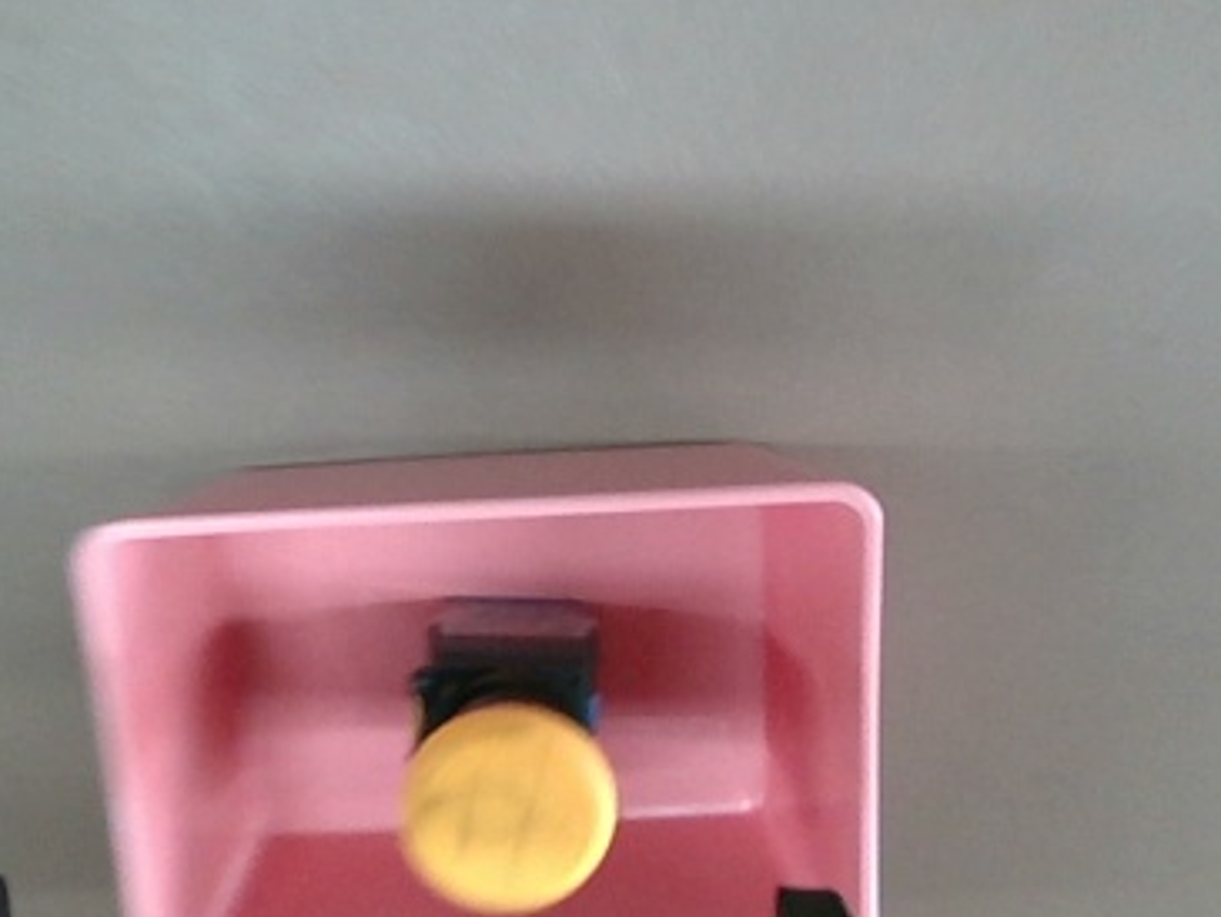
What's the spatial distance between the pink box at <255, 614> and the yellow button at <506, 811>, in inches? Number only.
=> 4.3
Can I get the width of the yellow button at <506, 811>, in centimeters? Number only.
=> 3.8
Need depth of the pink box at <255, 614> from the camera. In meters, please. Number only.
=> 0.317
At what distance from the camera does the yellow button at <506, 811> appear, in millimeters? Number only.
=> 231
